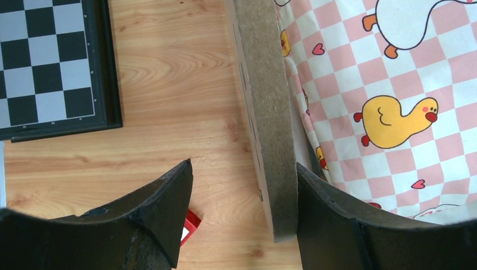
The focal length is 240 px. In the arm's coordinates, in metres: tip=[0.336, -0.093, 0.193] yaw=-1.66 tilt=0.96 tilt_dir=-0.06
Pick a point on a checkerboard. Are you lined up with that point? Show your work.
Checkerboard: at (50, 87)
Where the gripper would land if lowered straight down: (246, 159)
Error right in the picture ~ -0.245 m
Error up in the picture ~ 0.088 m
Picture right, in the arm's axes = (cos(yaw), sin(yaw)) = (cos(-1.66), sin(-1.66)) = (-0.089, -0.996)
Picture up, in the arm's axes = (-sin(yaw), cos(yaw)) = (0.996, -0.089)
Move = error right * picture right + error up * picture up = -0.245 * (-0.089, -0.996) + 0.088 * (0.996, -0.089) = (0.109, 0.236) m
Goal = tip + move = (0.336, -0.093) + (0.109, 0.236) = (0.445, 0.143) m
Length of the move = sqrt(0.109**2 + 0.236**2) = 0.260 m
Lined up (within 0.02 m)? 0.260 >= 0.02, so no
